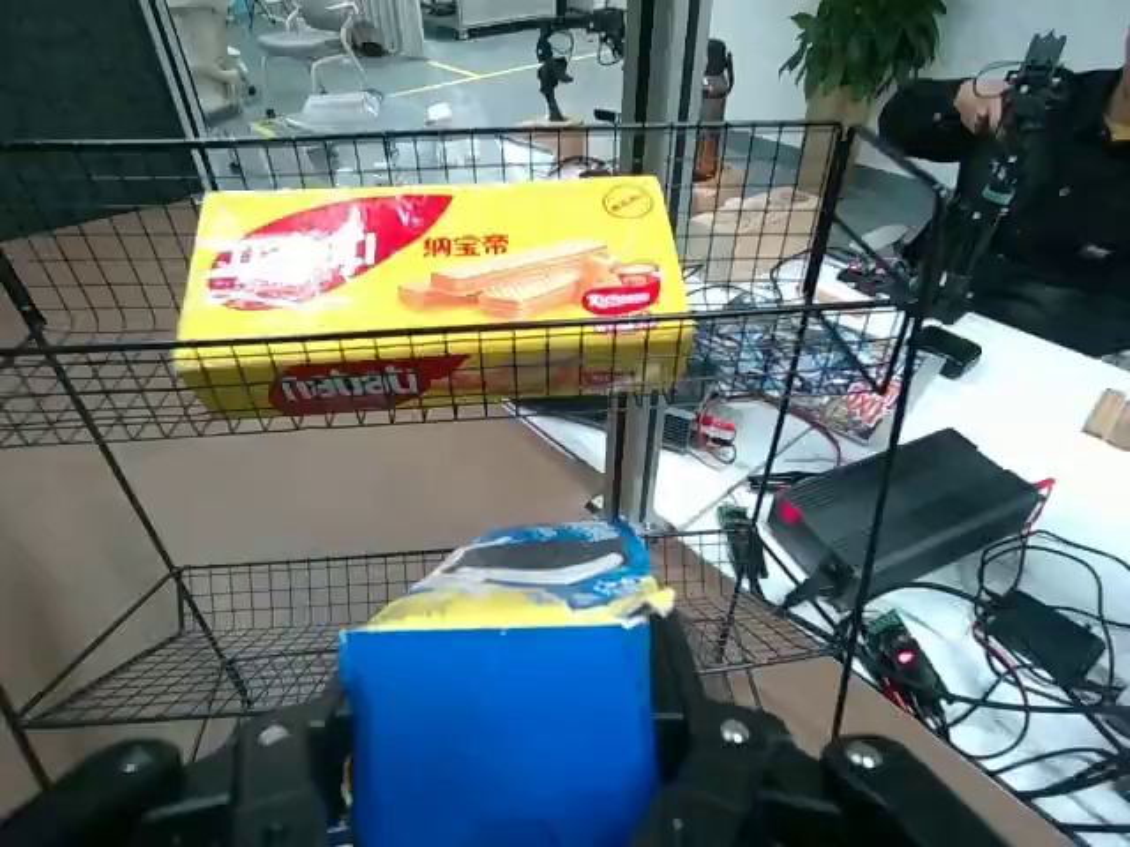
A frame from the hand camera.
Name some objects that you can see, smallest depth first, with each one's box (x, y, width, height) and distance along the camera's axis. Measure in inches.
1. yellow wafer box: [175, 176, 517, 240]; 10.5 in
2. black power adapter: [983, 589, 122, 101]; 24.0 in
3. black power supply box: [768, 429, 272, 178]; 26.6 in
4. black power supply box: [521, 395, 176, 58]; 30.7 in
5. green potted plant: [780, 0, 166, 185]; 116.1 in

